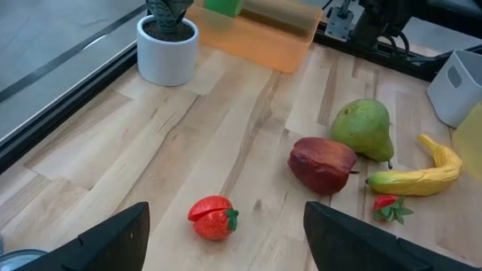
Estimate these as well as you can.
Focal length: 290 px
What's the spacing between the jaw tips and the strawberry at (388, 208)?
Options: 25.1 in | 6.0 in | 12.3 in
=> 12.3 in
Side of the green pear at (361, 125) with respect to the end effector: left or right?
Options: right | left
=> right
After a 19 in push forward along its pointing axis, is the end effector still shy of the yellow banana at (425, 181)?
Options: Yes | No
=> No
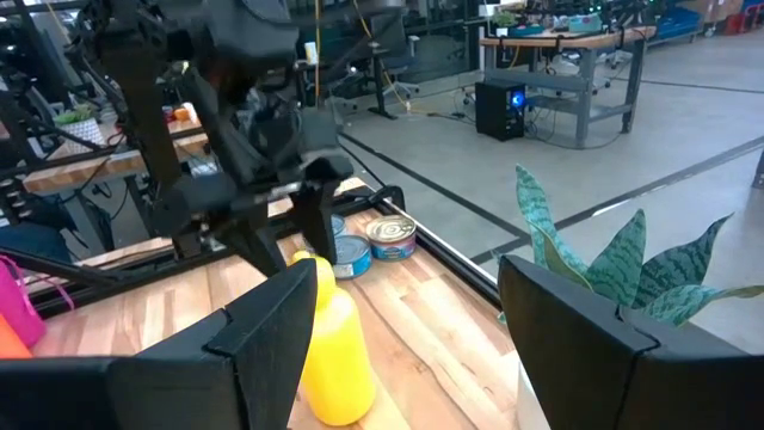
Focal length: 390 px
What's the spacing between the jaw tips and the yellow bottle at (338, 382)?
Options: 11.7 in | 23.2 in
=> 11.7 in
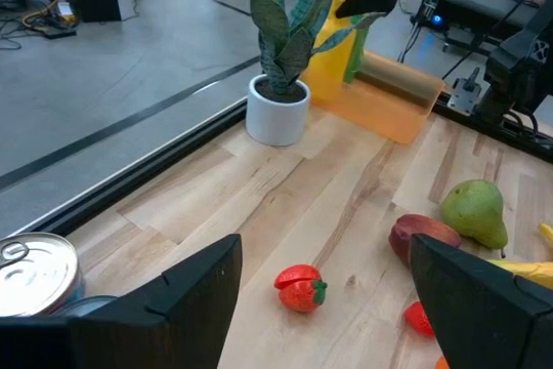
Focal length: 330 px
What's the spacing between the jaw tips and the strawberry at (414, 313)?
Options: 10.9 in | 20.5 in
=> 10.9 in
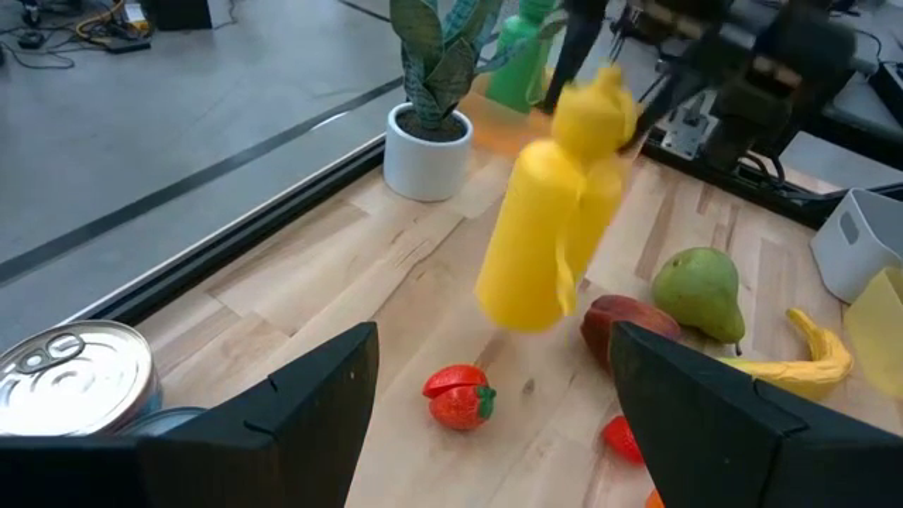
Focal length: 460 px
What's the spacing between the jaw tips and the bottle at (566, 184)?
Options: 28.0 in | 14.3 in | 7.2 in
=> 7.2 in
